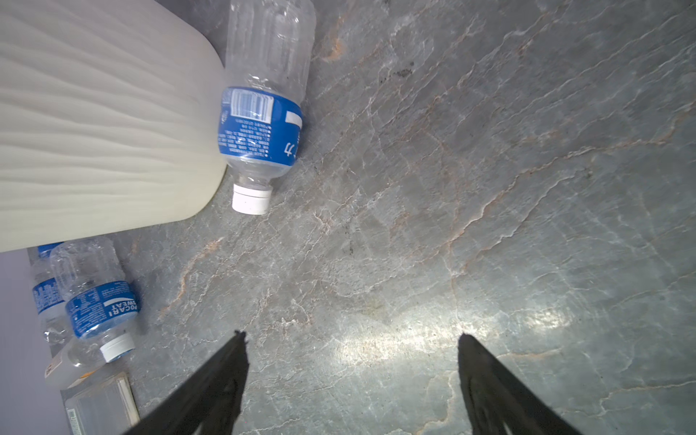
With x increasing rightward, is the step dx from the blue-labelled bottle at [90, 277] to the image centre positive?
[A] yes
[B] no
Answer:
[A] yes
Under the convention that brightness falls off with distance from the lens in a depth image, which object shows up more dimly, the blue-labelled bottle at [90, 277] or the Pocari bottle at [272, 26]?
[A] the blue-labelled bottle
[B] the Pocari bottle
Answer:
[A] the blue-labelled bottle
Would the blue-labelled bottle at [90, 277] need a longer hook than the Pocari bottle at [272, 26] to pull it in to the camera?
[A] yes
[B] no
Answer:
[A] yes
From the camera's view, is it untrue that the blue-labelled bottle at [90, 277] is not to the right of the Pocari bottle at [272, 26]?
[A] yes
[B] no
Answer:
[B] no
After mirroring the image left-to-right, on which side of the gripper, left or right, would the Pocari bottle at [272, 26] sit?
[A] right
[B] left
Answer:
[A] right
